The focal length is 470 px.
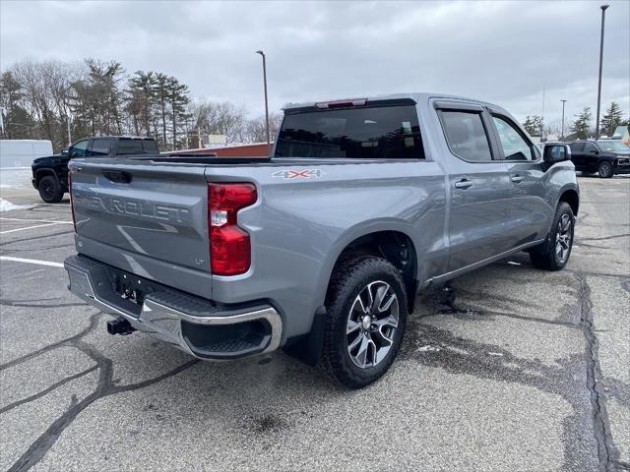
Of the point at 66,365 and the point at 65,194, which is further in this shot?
the point at 65,194

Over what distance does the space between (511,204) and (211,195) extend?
3226mm

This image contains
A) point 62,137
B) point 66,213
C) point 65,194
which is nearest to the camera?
point 66,213

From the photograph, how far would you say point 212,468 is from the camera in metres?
2.33

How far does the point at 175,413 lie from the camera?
2816 millimetres

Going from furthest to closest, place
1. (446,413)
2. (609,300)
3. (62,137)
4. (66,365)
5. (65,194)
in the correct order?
(62,137), (65,194), (609,300), (66,365), (446,413)

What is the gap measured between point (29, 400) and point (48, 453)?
0.68 metres

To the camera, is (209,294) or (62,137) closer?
(209,294)

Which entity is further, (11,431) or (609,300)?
(609,300)

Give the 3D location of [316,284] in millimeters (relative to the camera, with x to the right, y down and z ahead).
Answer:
(8, 270, 2609)

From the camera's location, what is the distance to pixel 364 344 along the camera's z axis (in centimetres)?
302

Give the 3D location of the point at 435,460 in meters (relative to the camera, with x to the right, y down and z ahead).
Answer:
(0.60, 1.13, 2.36)

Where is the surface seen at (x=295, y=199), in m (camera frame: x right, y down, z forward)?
(-0.10, -0.19, 2.48)

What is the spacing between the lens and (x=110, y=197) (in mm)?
2838

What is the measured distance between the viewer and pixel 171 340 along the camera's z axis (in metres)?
2.41

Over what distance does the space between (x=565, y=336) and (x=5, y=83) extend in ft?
183

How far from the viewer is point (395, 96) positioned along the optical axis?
368cm

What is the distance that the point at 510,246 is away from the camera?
4.66 m

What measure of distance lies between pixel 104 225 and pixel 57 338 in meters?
1.55

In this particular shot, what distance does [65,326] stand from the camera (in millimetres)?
4191

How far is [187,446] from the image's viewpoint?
250cm

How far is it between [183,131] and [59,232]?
5402cm

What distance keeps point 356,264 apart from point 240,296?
91cm
